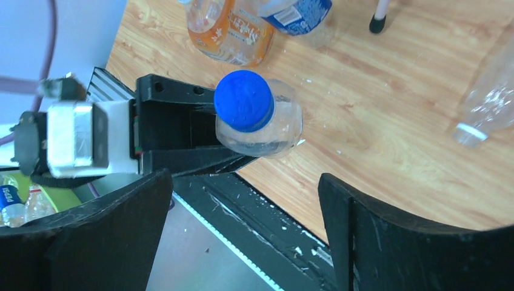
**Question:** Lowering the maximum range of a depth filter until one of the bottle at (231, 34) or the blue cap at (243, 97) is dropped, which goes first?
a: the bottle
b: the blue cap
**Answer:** a

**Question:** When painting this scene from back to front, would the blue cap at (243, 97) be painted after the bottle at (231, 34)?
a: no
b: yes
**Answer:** b

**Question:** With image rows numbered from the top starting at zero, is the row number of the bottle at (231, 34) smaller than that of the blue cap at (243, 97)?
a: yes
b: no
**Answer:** a

